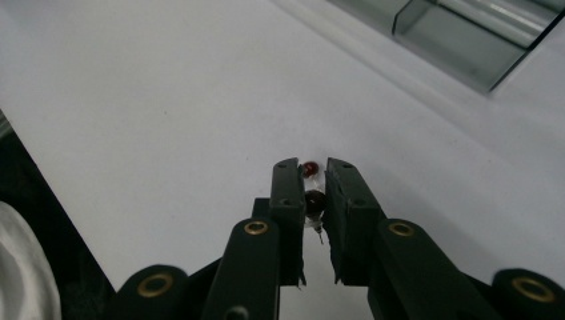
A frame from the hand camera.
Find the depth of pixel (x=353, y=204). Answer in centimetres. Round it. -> Approx. 7 centimetres
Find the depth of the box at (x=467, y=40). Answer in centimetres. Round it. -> Approx. 17 centimetres
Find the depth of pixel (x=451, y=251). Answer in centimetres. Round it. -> Approx. 14 centimetres
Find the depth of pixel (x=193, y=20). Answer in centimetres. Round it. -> Approx. 22 centimetres
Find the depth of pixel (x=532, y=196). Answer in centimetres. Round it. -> Approx. 14 centimetres
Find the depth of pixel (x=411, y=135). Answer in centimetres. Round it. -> Approx. 16 centimetres
